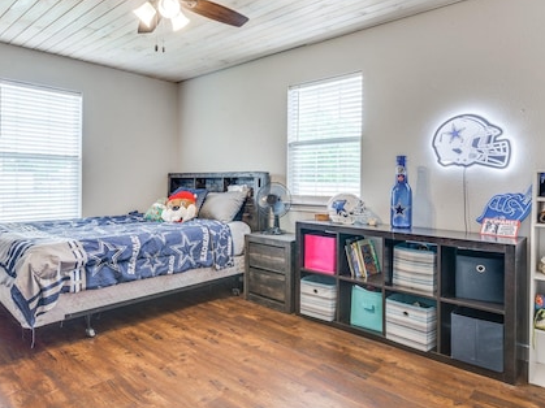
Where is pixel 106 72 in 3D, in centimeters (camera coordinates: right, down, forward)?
(-184, -146, 422)

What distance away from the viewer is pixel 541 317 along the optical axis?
2.41m

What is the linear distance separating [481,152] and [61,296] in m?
2.93

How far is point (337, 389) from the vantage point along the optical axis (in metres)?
2.25

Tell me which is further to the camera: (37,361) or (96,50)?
(96,50)

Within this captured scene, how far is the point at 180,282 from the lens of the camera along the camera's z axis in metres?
3.30

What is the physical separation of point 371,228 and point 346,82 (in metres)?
1.31

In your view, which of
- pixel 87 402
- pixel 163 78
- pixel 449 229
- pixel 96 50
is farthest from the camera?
pixel 163 78

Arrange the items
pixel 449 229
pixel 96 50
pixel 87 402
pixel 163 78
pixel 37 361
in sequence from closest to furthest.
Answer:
pixel 87 402, pixel 37 361, pixel 449 229, pixel 96 50, pixel 163 78

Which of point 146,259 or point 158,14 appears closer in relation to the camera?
point 158,14

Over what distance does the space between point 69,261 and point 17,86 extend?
2.13 metres

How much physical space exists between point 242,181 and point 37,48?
2.36 m

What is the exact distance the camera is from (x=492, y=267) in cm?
250

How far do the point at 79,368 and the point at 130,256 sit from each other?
807mm

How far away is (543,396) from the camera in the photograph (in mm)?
2276

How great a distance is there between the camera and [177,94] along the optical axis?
4.98 meters

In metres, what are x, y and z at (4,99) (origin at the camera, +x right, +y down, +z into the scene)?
(-2.48, -0.97, 3.49)

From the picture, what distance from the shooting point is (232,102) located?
4.34m

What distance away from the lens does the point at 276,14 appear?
2.96 meters

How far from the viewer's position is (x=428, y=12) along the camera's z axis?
9.73 ft

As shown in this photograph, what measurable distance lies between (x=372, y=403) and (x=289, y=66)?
9.45 ft

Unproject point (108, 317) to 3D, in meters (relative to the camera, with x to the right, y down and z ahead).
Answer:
(-1.32, 0.91, 3.20)

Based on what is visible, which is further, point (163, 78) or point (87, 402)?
point (163, 78)
